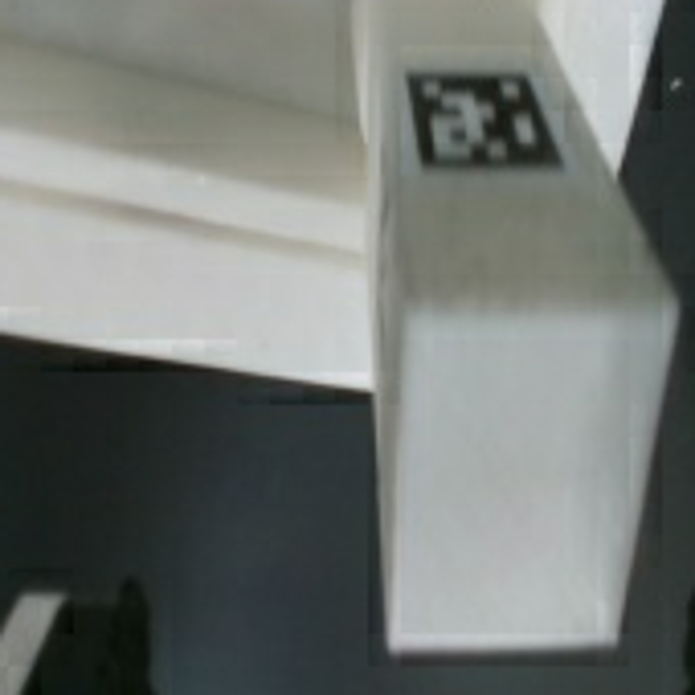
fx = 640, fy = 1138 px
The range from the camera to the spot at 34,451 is 20.0 cm.
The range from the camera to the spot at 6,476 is 20.3 cm.
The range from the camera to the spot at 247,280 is 14.8 cm.
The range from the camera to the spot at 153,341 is 15.1 cm.
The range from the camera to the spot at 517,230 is 8.3 cm.
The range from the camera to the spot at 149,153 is 13.9 cm.
